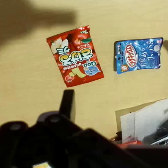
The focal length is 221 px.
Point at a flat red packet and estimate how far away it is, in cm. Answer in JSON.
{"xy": [75, 56], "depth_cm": 52.5}
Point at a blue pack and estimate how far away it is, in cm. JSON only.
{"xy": [138, 55], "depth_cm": 55.0}
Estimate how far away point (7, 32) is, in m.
0.48
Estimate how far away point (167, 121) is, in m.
0.69
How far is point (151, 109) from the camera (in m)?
0.66
